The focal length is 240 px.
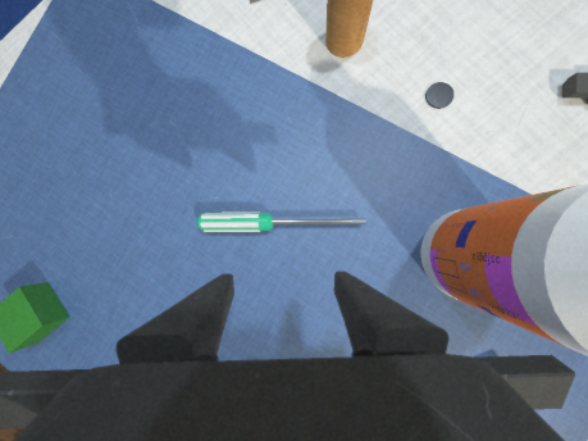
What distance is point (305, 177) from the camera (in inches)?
7.75

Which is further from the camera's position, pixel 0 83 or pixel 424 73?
pixel 0 83

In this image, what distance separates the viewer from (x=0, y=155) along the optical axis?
22.8cm

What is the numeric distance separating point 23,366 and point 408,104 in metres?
0.405

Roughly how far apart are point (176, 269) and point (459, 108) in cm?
26.5

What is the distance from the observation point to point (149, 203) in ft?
0.685

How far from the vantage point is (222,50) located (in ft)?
0.698

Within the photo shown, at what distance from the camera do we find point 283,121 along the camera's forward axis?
20.2cm

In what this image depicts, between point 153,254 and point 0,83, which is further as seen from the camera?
point 0,83

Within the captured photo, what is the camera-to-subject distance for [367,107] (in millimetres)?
198

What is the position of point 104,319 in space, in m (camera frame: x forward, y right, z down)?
(0.205, -0.167, 0.087)

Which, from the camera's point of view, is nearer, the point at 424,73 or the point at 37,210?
the point at 424,73

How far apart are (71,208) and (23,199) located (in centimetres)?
5.2

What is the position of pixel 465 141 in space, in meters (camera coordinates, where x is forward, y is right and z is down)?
(0.188, 0.133, -0.061)

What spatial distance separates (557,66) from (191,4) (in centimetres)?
30.7

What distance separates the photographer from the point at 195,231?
20.3 centimetres

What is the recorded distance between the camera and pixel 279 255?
194 millimetres
